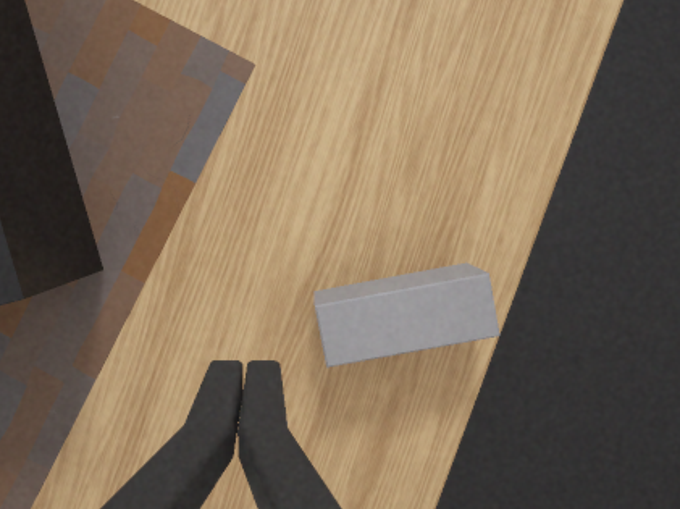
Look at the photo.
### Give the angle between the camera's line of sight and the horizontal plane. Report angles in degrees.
83

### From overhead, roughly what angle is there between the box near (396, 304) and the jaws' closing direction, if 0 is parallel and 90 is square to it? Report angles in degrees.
12

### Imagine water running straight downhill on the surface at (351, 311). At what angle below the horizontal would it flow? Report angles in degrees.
0

